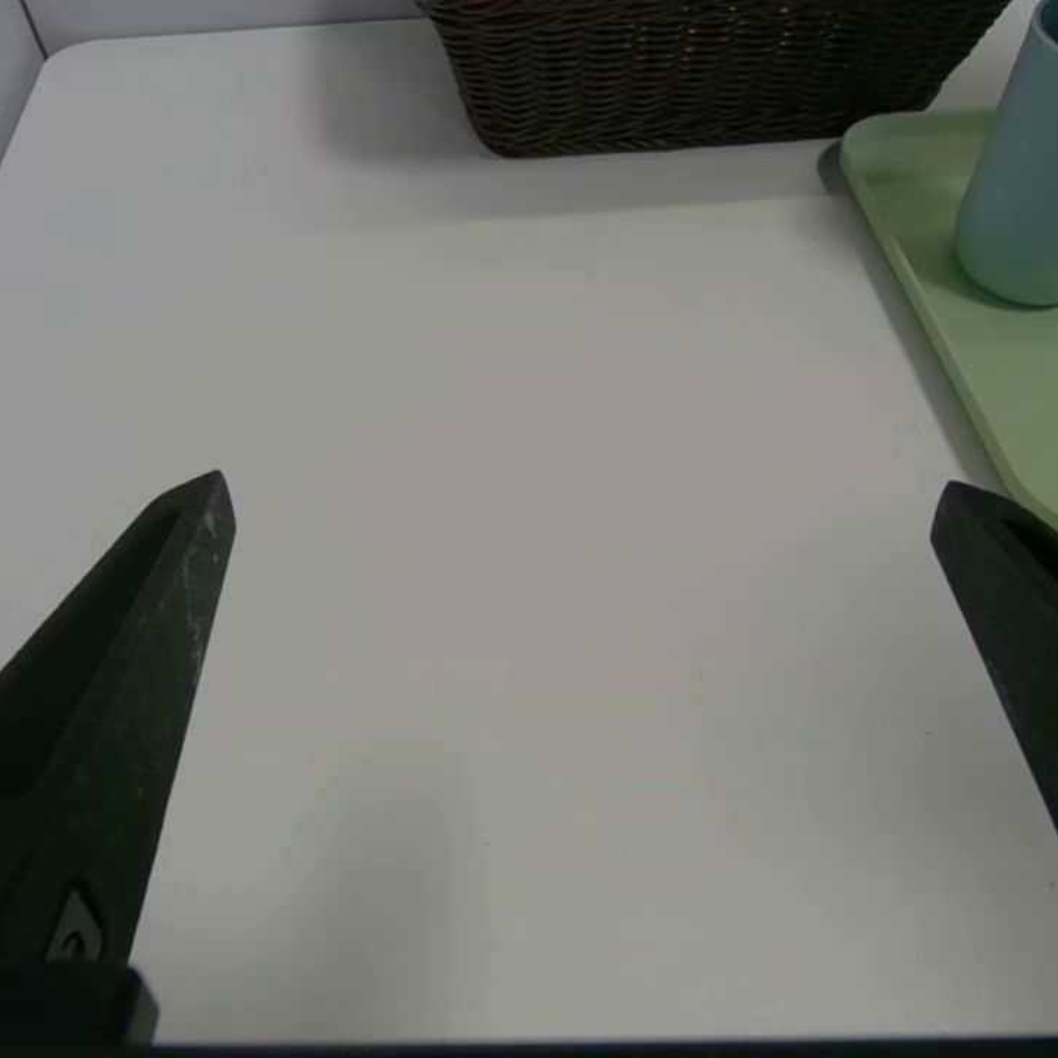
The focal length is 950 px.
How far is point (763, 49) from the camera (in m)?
0.431
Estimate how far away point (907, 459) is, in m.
0.358
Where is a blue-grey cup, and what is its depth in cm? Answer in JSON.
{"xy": [1039, 222], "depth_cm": 37.0}
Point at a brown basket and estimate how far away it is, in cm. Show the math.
Location: (589, 75)
Edges: (456, 77), (945, 77)
Apparent size = 945 - 456 = 489 px
Actual size ≈ 23.9 cm
Distance from the camera = focal length · actual size / apparent size = 950 · 23.9 / 489 = 46.4 cm
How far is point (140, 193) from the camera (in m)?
0.479
